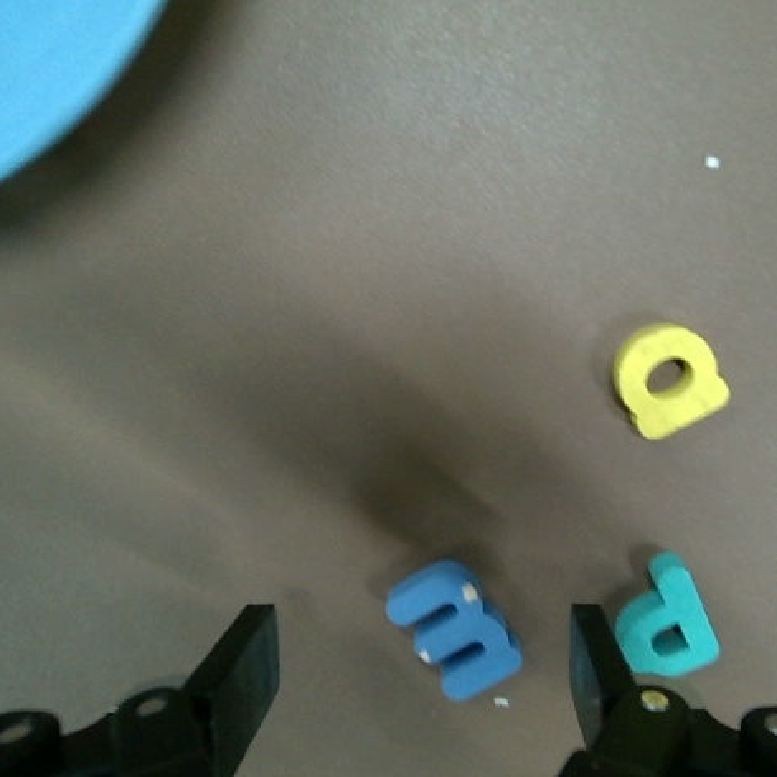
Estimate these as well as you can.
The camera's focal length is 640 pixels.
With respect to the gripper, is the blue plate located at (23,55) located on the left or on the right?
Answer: Left
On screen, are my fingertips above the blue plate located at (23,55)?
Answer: No
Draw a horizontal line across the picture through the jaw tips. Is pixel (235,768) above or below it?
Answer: Below
